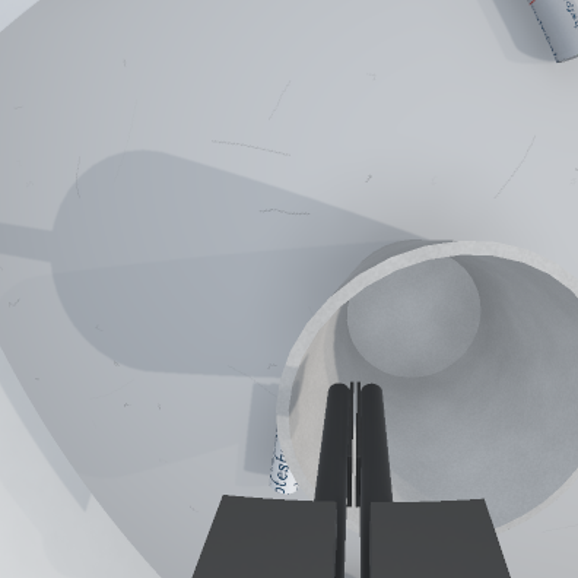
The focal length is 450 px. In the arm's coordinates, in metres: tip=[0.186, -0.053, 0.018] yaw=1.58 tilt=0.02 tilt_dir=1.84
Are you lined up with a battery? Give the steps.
Battery: at (549, 0)
Spot straight below the gripper: (353, 301)
Gap right in the image: about 0.073 m
Gap up in the image: about 0.123 m
Image right, in the arm's axes = (cos(yaw), sin(yaw)) = (cos(1.58), sin(1.58)) = (-0.009, 1.000)
Image up, in the arm's axes = (-sin(yaw), cos(yaw)) = (-1.000, -0.009)
Move = gap right * image right + gap up * image up = 0.073 * (-0.009, 1.000) + 0.123 * (-1.000, -0.009) = (-0.124, 0.072) m
New position = tip + move = (0.186, -0.053) + (-0.124, 0.072) = (0.062, 0.019) m
Distance to move = sqrt((-0.124)^2 + 0.072^2) = 0.143 m
Lined up (within 0.02 m)? 0.143 >= 0.02, so no
